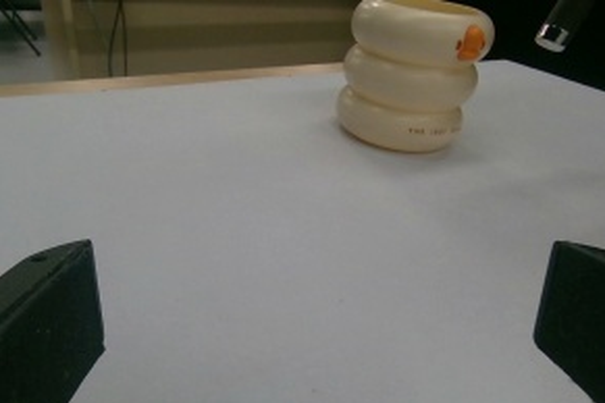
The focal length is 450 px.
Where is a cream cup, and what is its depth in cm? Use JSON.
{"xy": [418, 32], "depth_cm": 29.9}
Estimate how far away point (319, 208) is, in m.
0.267
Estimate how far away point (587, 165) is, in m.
0.366
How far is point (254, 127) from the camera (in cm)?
35.9
